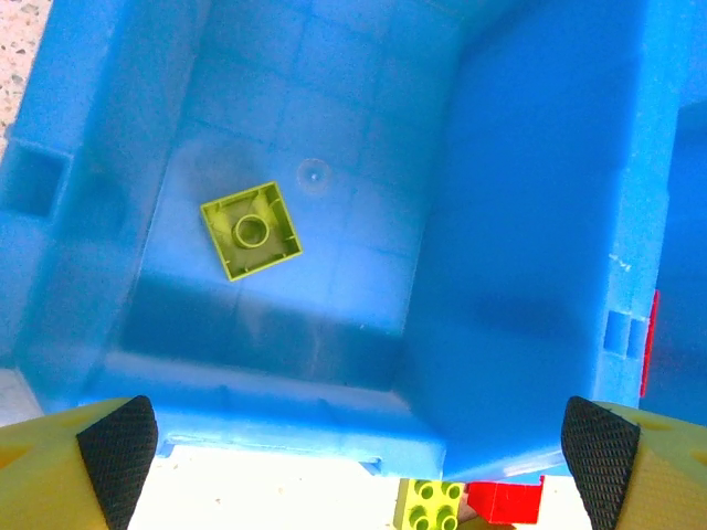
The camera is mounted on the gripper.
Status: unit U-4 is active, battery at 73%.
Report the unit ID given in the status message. The unit ID is U-4.
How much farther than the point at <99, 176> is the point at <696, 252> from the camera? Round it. 0.15 m.
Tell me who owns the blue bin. Can't tell from the photo
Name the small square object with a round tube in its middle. A toy building brick
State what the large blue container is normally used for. Storing or carrying things
